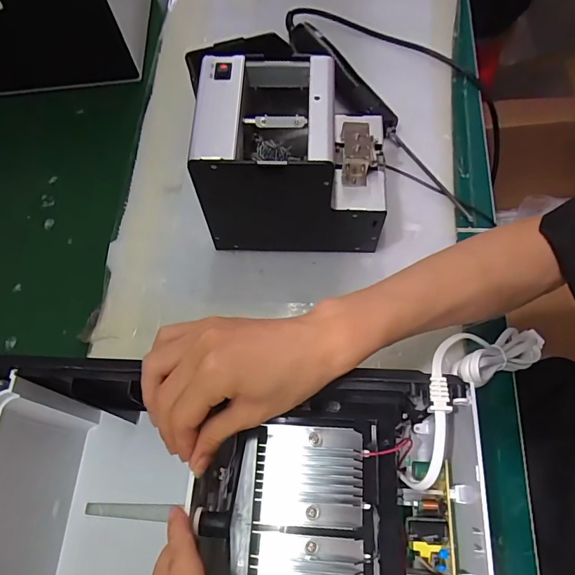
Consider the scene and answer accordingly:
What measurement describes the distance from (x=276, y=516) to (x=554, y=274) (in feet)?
0.905

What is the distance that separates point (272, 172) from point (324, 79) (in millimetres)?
102

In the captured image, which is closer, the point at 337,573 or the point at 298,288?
the point at 337,573

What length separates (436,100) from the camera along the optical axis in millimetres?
570

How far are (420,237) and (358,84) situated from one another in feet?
0.713

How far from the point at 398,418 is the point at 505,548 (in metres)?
0.165

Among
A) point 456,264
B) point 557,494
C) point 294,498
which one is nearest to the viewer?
point 294,498

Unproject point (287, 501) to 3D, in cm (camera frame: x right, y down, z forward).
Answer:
(0.0, 14.9, 28.1)

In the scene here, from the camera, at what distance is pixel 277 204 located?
1.366 feet

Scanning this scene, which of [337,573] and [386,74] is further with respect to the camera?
[386,74]

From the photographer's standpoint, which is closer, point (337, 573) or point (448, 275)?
point (337, 573)

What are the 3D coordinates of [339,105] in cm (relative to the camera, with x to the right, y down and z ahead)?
(6.5, -22.5, 56.3)

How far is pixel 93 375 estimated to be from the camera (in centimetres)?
29.8

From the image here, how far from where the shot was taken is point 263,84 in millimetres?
439

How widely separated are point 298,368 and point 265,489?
0.097m

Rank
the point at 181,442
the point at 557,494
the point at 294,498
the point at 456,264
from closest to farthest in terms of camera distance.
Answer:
the point at 181,442, the point at 294,498, the point at 456,264, the point at 557,494

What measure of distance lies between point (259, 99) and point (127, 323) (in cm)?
27.0

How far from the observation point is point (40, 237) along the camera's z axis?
0.543 m

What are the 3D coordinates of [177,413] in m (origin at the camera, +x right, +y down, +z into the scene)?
(-0.065, 0.075, 0.245)

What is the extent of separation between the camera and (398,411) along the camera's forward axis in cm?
33.3

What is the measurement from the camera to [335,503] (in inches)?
11.29

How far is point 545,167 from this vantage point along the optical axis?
1058mm

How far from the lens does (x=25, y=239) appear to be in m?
0.536
